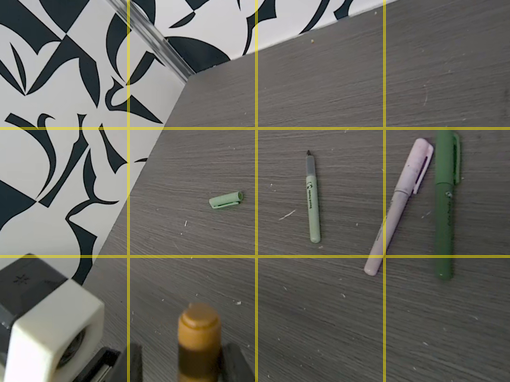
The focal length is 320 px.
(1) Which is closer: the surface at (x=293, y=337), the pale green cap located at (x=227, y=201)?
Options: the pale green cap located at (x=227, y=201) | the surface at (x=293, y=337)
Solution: the surface at (x=293, y=337)
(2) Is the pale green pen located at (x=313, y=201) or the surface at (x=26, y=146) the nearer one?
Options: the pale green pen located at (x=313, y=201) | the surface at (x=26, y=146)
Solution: the pale green pen located at (x=313, y=201)
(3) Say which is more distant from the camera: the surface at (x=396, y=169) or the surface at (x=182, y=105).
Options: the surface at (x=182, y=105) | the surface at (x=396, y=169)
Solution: the surface at (x=182, y=105)
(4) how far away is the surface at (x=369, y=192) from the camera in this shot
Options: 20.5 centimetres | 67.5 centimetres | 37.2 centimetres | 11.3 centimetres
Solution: 37.2 centimetres
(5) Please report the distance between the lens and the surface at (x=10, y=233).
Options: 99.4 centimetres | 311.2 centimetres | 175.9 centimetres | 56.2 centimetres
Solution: 56.2 centimetres
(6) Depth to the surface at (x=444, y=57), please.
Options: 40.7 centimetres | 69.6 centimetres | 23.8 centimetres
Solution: 40.7 centimetres
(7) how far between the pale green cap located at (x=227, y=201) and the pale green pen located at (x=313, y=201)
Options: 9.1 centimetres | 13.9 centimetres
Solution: 13.9 centimetres
